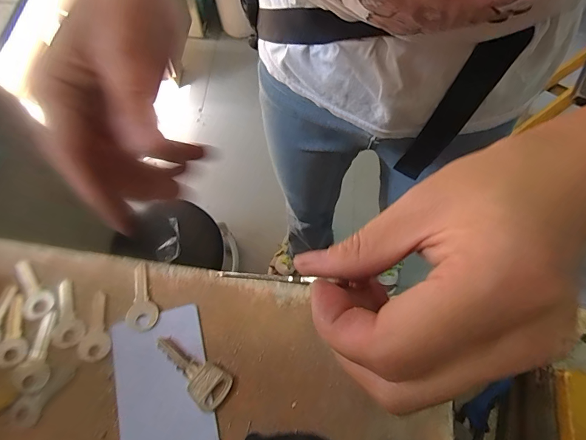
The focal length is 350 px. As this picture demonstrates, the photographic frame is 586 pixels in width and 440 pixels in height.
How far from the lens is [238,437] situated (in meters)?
0.204

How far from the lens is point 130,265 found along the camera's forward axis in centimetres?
24.0

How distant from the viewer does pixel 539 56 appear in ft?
1.003

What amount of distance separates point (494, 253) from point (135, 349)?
0.209m

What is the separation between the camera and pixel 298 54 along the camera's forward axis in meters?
0.349

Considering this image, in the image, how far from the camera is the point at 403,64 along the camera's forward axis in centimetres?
30.3

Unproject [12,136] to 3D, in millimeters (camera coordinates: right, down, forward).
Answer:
(-465, -139, 586)

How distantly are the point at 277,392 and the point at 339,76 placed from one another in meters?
0.277

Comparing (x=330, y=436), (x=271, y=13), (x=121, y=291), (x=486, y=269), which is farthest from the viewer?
(x=271, y=13)

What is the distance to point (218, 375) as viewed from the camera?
215mm

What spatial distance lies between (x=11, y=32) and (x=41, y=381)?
1.808 ft

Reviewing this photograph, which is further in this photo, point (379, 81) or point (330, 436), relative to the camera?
point (379, 81)

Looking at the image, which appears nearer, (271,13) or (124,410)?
(124,410)

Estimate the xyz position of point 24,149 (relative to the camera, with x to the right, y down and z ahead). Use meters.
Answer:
(-0.467, -0.122, 0.615)

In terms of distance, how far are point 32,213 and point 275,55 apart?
50.3 cm

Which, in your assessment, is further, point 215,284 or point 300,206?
point 300,206

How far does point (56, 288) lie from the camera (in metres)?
0.231

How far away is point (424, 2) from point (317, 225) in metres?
0.618

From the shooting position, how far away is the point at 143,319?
22.5 centimetres

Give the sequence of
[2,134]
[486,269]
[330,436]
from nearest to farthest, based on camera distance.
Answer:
[486,269]
[330,436]
[2,134]

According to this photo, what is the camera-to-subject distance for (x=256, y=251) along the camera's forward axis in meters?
1.112

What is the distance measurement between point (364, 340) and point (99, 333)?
19.4 cm

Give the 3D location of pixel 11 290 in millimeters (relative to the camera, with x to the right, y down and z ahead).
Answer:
(-182, 46, 229)
